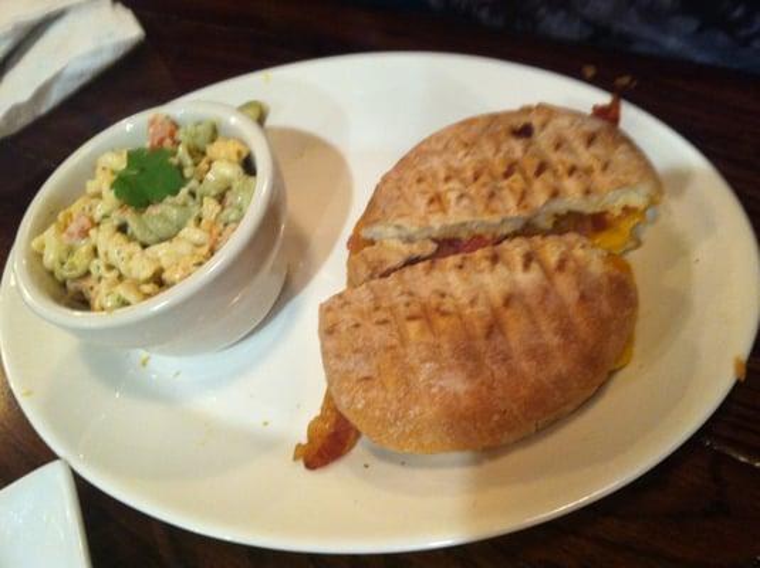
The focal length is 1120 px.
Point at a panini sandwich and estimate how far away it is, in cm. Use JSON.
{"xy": [483, 284], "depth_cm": 41.6}
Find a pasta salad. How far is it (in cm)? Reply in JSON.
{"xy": [148, 215], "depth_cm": 44.8}
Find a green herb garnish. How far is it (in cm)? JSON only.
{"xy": [148, 178], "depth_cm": 45.1}
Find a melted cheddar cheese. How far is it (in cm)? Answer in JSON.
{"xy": [618, 232], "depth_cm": 44.3}
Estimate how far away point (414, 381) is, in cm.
40.1
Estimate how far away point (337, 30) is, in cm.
57.7
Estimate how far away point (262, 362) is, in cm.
45.7
